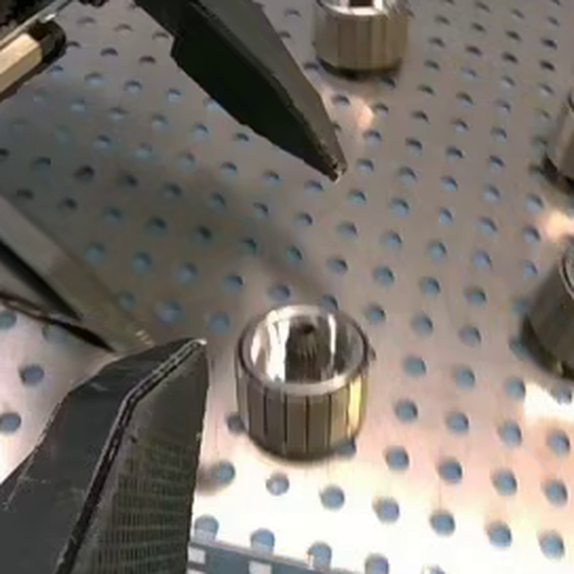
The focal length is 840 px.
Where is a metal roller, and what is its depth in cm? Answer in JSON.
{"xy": [304, 351], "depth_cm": 22.1}
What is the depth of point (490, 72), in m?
0.327
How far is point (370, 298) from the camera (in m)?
0.259
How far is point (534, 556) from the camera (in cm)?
21.6
